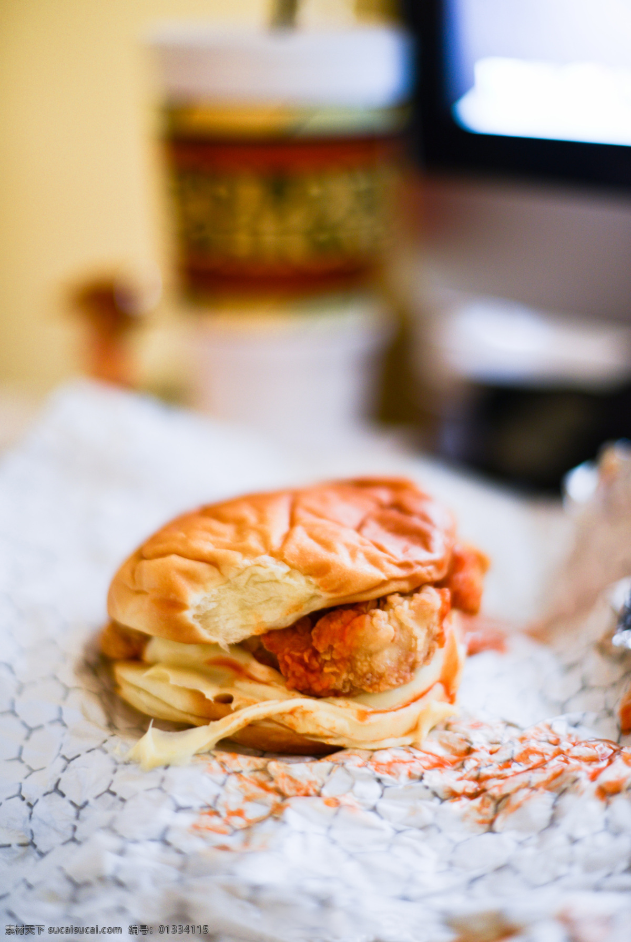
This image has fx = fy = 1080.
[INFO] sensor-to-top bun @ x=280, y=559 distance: 30.9 cm
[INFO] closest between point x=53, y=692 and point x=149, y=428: Point x=53, y=692
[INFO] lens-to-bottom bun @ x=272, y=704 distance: 30.5 cm
